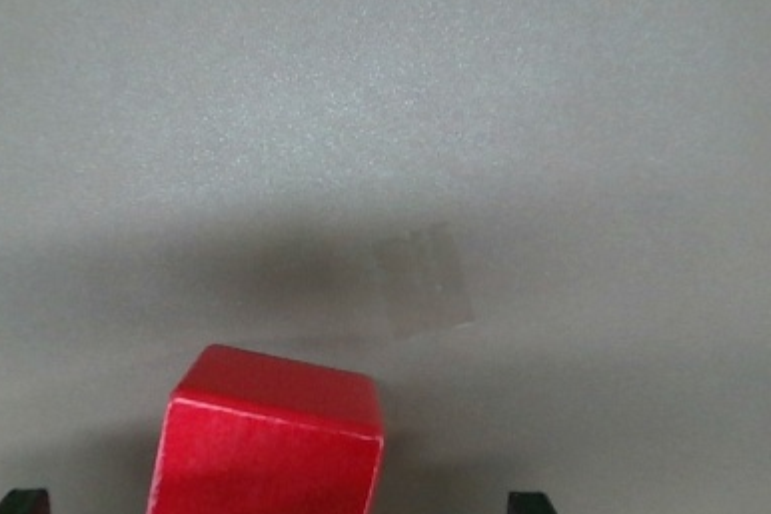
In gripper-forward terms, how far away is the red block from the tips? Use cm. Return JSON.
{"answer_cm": 0.7}
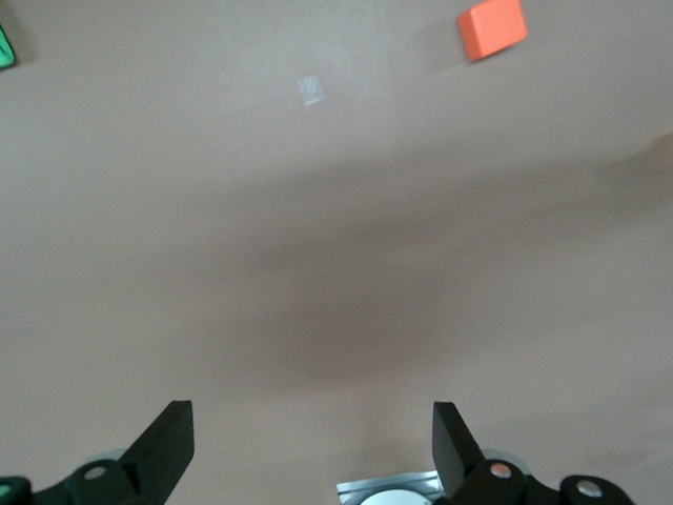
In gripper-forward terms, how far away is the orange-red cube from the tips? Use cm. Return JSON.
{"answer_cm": 28.4}
